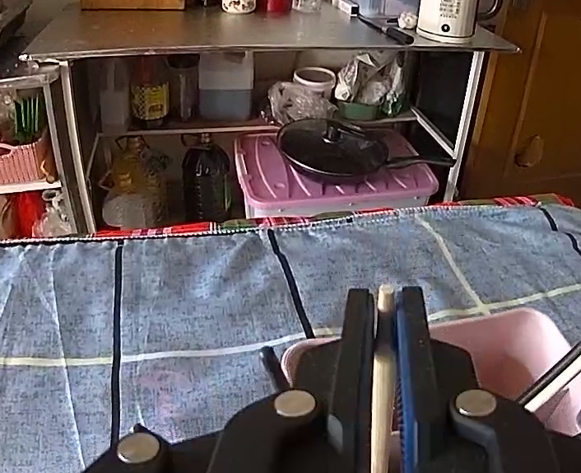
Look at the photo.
measured depth of point (571, 413) (m):
0.2
point (292, 332)-point (230, 161) closer to camera:
point (292, 332)
depth at point (399, 102) (m):
1.5
depth of point (284, 71) (m):
1.5
closer: point (128, 29) or point (520, 181):
point (128, 29)
